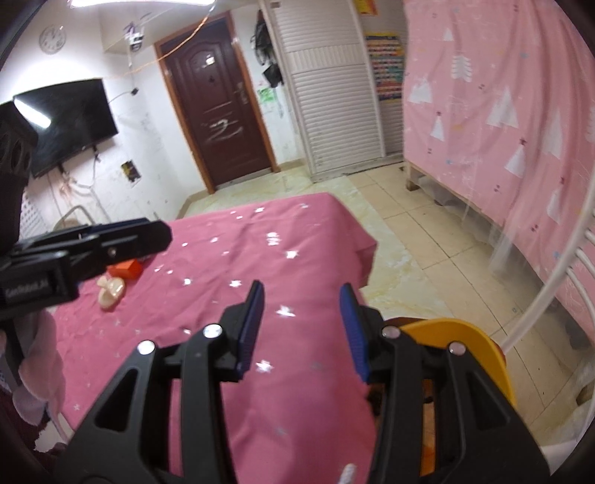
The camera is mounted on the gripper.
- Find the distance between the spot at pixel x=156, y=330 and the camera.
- 19.2 centimetres.
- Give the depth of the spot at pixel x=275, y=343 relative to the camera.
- 16.2 centimetres.
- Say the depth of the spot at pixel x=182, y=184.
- 249.1 centimetres.
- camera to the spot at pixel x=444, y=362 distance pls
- 6.1 centimetres.
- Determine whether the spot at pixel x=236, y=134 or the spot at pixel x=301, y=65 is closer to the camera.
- The spot at pixel x=301, y=65.
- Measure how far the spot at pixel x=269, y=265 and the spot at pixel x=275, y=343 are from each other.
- 9.1 centimetres.
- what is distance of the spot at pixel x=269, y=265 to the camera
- 23.6 centimetres.
